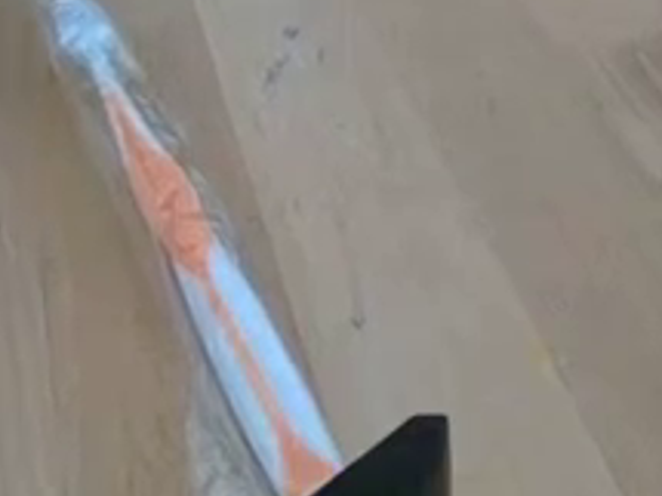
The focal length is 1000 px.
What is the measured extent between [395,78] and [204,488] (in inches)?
5.24

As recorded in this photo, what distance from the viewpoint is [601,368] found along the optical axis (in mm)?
196

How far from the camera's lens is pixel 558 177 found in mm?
240

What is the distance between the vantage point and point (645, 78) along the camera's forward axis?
271mm

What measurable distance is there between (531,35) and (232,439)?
0.158 m

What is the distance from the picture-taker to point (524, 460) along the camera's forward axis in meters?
0.180

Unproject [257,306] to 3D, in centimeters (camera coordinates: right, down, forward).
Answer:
(-1.4, 1.2, 20.4)

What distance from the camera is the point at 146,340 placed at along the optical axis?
0.206 m

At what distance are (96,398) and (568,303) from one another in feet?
0.316

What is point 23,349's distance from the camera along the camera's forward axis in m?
0.205

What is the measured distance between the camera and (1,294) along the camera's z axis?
21.7cm

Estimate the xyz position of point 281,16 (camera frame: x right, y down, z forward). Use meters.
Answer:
(-0.013, -0.066, 0.294)

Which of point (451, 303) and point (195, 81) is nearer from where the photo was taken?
point (451, 303)

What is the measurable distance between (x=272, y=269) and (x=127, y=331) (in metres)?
0.032

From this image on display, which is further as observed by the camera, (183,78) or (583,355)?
(183,78)

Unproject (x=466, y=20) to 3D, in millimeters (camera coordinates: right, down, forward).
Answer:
(40, -66, 293)

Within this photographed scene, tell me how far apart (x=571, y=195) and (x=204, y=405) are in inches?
3.95

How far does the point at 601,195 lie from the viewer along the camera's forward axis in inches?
9.24

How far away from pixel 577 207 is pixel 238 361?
0.089 metres

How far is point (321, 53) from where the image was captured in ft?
0.921
